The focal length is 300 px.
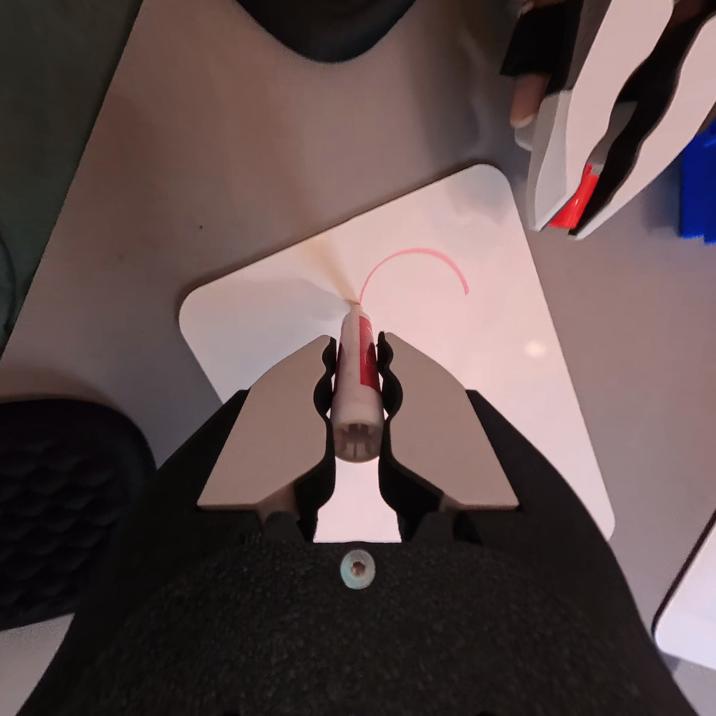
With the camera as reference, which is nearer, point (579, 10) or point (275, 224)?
point (579, 10)

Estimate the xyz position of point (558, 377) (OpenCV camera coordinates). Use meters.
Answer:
(0.152, 0.015, 0.228)

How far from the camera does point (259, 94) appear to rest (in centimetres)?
17.1

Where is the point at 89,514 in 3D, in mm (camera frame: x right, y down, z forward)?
(-149, 87, 166)

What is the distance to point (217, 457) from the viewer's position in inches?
2.86

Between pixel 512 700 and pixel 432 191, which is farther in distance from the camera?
pixel 432 191

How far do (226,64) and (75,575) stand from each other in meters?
0.298

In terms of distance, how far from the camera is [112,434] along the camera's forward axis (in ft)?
0.550

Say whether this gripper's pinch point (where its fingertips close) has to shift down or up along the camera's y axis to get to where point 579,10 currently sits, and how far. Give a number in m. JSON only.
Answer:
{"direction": "up", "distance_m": 0.119}

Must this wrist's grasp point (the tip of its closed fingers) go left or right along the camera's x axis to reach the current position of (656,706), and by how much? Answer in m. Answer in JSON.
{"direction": "right", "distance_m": 0.039}

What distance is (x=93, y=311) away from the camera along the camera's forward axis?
0.171 m

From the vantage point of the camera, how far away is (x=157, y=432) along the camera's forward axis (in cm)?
18.5

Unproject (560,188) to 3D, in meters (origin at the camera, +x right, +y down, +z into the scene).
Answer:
(0.096, -0.080, 0.142)

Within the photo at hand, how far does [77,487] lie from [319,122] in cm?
24.7

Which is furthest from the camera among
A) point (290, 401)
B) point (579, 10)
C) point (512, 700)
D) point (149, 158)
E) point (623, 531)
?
point (623, 531)

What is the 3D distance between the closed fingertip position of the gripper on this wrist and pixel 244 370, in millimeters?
85

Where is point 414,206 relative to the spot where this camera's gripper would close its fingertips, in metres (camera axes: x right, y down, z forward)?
(0.037, -0.089, 0.049)

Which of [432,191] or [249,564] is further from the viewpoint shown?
[432,191]

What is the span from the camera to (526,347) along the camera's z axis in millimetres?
220

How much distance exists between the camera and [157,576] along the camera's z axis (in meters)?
0.052

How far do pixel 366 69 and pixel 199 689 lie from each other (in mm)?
257

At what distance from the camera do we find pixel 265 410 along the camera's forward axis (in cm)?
8.7

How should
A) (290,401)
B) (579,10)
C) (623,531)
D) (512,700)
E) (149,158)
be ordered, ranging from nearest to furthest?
(512,700) → (290,401) → (579,10) → (149,158) → (623,531)

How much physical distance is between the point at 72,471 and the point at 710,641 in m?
0.561

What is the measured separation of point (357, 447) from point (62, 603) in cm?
21.5

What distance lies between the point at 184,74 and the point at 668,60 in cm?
23.0

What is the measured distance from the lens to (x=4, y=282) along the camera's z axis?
0.153m
